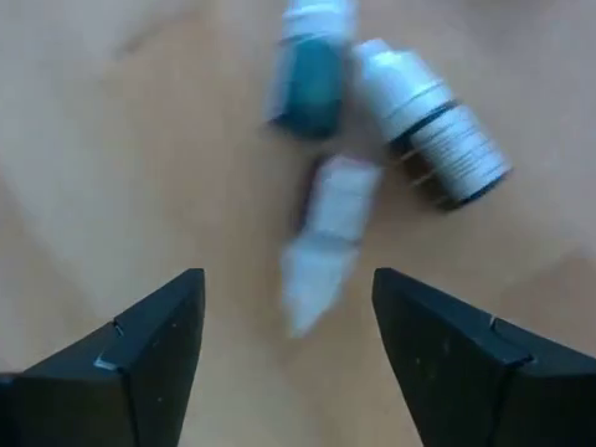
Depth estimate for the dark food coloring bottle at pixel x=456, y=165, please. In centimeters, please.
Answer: It's roughly 9.9 cm from the lens.
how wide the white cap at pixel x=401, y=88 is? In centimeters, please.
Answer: 1.8 cm
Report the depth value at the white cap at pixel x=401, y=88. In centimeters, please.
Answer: About 10.1 cm.
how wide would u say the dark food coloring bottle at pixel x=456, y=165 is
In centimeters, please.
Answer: 1.9 cm
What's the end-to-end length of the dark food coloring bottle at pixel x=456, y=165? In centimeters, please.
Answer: About 4.9 cm.
